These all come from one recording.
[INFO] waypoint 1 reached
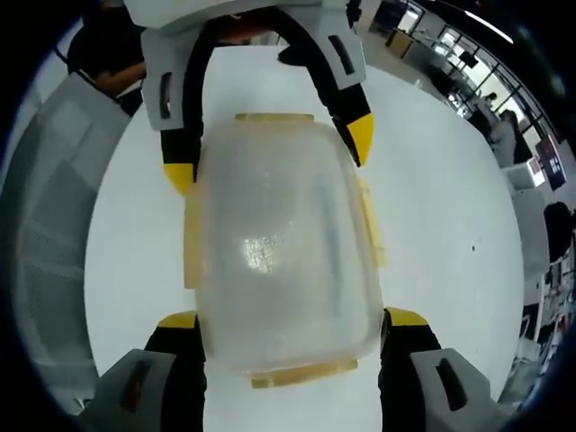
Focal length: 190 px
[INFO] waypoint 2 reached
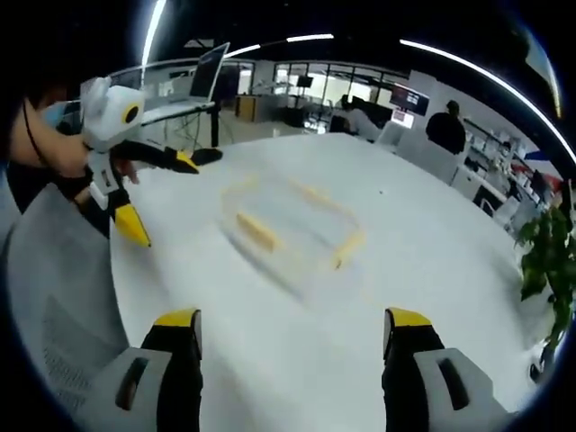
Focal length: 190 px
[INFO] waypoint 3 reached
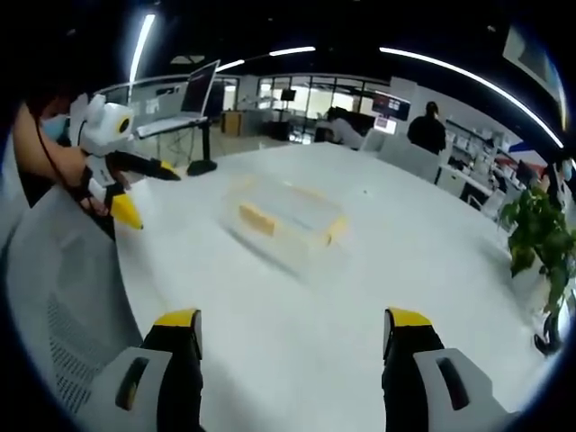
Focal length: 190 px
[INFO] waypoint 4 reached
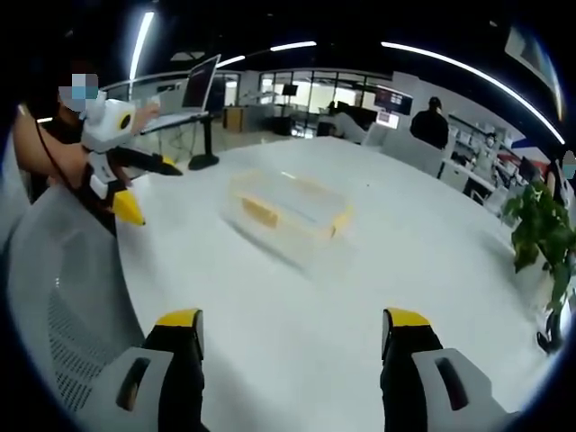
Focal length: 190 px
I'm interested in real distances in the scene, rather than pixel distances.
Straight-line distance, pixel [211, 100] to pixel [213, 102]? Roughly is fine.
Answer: ~10 cm
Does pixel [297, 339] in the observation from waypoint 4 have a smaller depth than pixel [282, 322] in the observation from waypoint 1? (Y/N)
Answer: N
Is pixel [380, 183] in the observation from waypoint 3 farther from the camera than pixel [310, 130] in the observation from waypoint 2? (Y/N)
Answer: N
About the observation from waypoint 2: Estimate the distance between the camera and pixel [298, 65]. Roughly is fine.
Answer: ~429 cm
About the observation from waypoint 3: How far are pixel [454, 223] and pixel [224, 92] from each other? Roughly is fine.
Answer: ~613 cm
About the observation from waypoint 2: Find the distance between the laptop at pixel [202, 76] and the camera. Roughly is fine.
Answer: ~54 cm
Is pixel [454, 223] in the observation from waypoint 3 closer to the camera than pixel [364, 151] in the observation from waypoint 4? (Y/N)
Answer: Y
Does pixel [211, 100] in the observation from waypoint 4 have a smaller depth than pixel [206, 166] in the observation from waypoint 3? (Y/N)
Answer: N
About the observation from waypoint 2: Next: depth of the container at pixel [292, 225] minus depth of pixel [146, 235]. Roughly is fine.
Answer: ~17 cm
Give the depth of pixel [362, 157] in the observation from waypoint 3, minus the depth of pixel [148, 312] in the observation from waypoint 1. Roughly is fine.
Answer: 81 cm
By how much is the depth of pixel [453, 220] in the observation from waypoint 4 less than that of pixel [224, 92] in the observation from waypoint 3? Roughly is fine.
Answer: 406 cm
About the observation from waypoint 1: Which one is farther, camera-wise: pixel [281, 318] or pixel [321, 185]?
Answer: pixel [321, 185]
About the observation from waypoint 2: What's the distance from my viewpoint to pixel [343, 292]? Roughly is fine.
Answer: ~23 cm
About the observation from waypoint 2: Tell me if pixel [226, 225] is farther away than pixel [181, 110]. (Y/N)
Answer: N
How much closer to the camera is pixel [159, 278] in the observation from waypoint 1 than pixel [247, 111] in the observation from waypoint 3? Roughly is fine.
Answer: 404 cm
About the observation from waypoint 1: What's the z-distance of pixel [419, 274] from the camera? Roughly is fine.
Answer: ~19 cm
